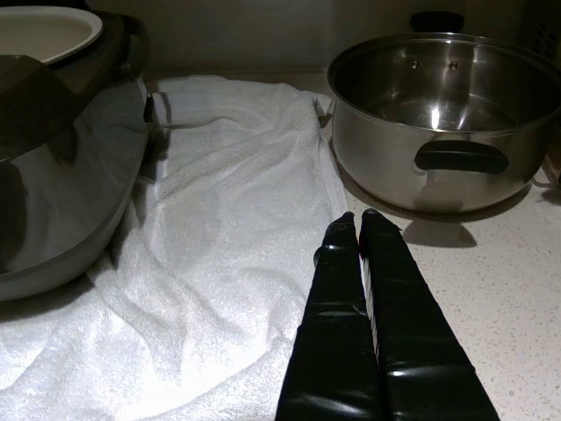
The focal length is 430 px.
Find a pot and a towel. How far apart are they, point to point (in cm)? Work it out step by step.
Pot: pixel (451, 106), depth ≈ 56.5 cm
Towel: pixel (126, 363), depth ≈ 34.0 cm
Gap in the image plane ≈ 42.5 cm
Depth gap = 56.5 - 34.0 = 22.5 cm
Total distance = √(gap in the image plane² + depth gap²) = √(42.5² + 22.5²) = 48.1 cm
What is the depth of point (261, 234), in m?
0.446
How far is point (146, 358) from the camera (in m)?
0.344
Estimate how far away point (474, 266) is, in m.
0.422
